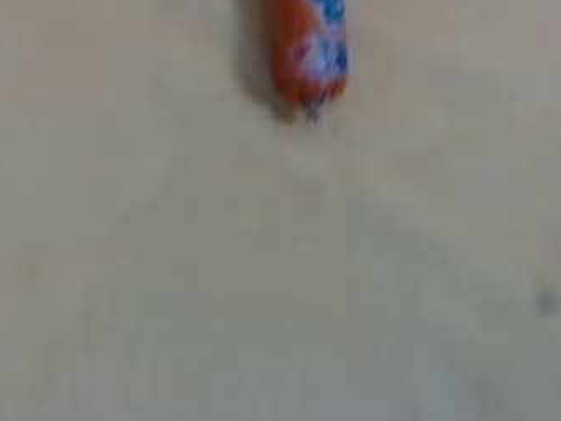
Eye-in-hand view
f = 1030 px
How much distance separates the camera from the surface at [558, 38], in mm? 386 millimetres
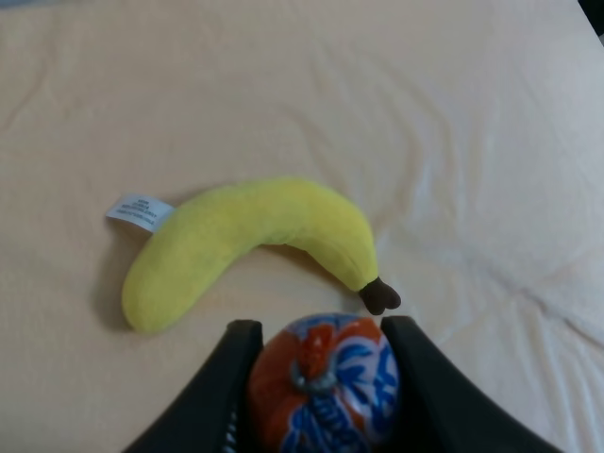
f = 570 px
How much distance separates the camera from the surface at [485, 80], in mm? 531 millimetres
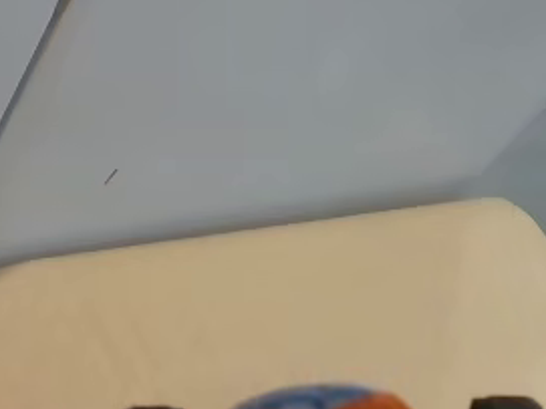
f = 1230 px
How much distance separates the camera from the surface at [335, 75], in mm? 631 millimetres
